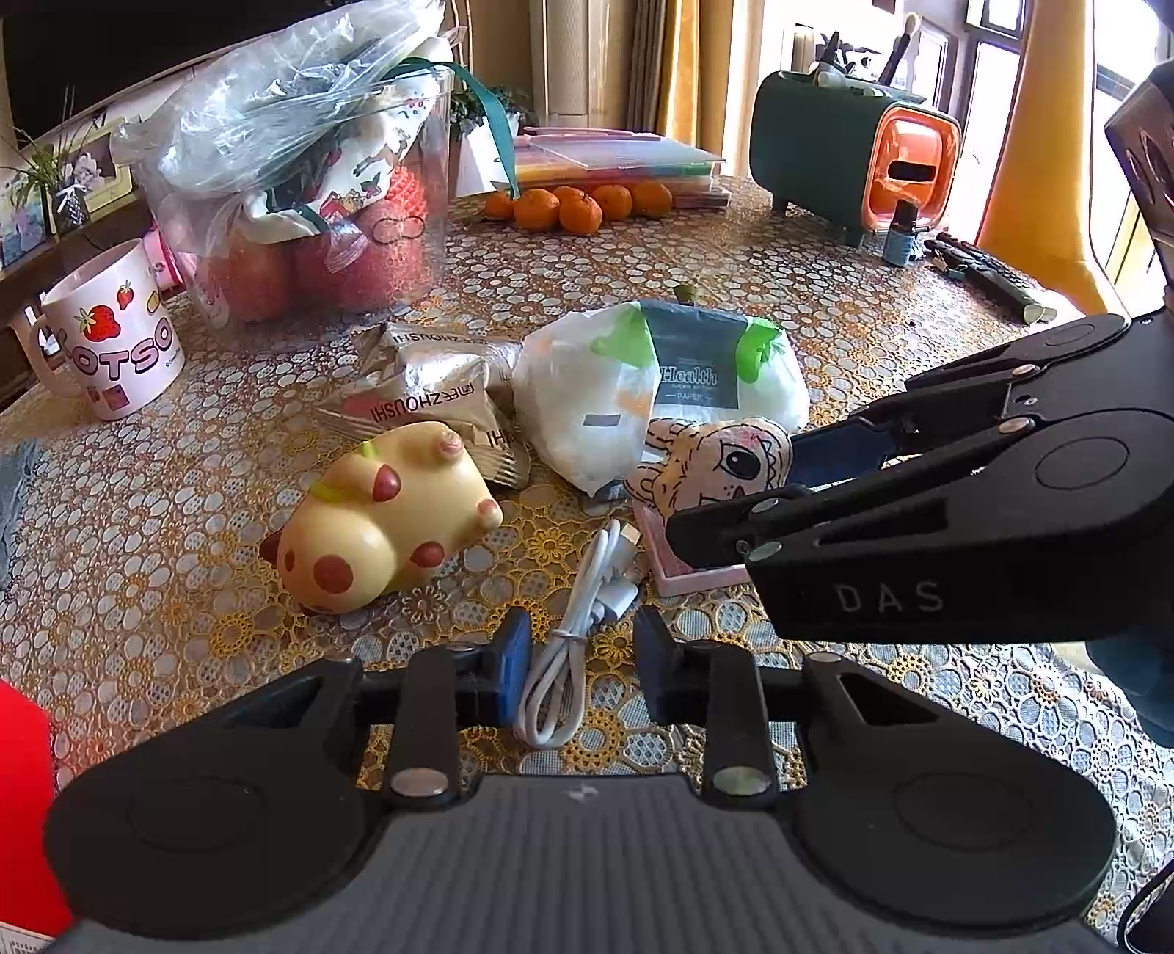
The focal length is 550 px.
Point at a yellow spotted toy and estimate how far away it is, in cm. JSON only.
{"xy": [382, 521], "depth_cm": 15.5}
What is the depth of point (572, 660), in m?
0.150
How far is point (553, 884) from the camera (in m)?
0.044
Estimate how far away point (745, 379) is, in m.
0.208
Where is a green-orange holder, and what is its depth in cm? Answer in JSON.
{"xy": [851, 161], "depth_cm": 35.2}
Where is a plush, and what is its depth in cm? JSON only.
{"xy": [708, 461], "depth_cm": 17.3}
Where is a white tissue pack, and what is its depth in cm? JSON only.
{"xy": [652, 382], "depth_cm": 19.2}
